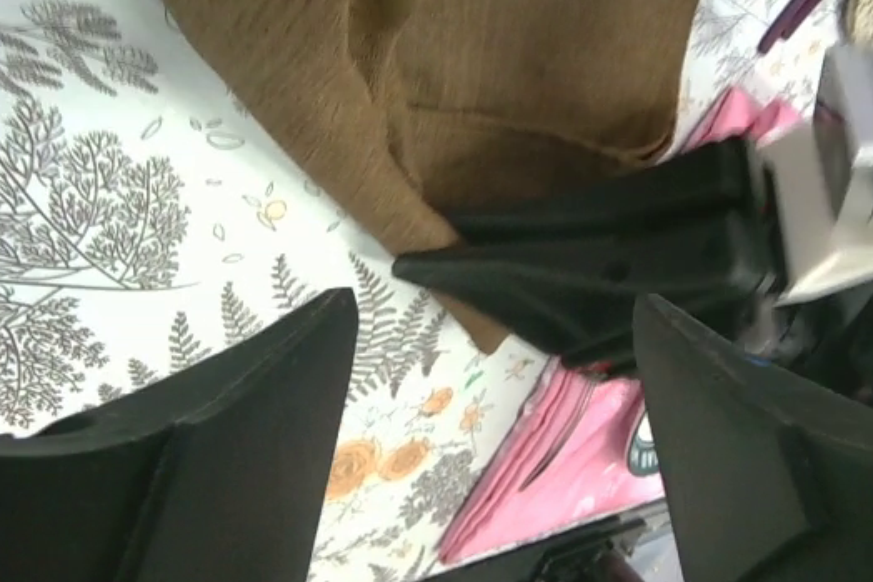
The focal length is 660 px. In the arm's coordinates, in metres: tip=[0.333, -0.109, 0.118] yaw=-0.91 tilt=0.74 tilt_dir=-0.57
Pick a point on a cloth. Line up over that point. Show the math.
Cloth: at (442, 4)
Spot straight below the gripper: (335, 175)
Error right in the image ≈ 0.058 m
Error up in the image ≈ 0.032 m
Image right, in the arm's axes = (cos(yaw), sin(yaw)) = (cos(-0.91), sin(-0.91)) = (0.614, -0.790)
Image up, in the arm's axes = (-sin(yaw), cos(yaw)) = (0.790, 0.614)
Move = error right · image right + error up · image up = 0.058 · (0.614, -0.790) + 0.032 · (0.790, 0.614) = (0.061, -0.026) m
Target = tip + move = (0.333, -0.109) + (0.061, -0.026) = (0.394, -0.135) m
Length of the move = √(0.061² + (-0.026)²) = 0.066 m
Lined up before the move (within 0.02 m)? 0.066 ≥ 0.02, so no
